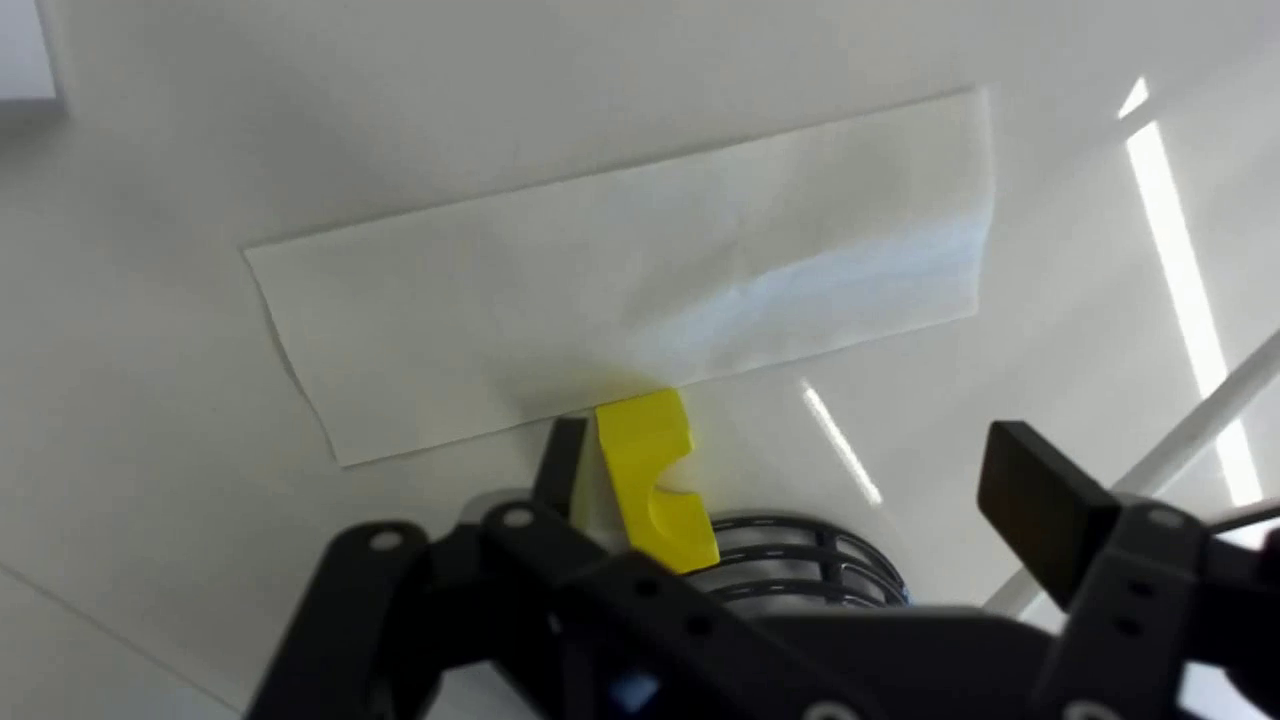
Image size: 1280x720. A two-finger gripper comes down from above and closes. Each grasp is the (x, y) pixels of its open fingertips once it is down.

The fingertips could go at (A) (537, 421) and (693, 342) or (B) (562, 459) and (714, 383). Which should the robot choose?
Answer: B

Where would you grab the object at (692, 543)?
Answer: [[585, 488], [683, 465]]

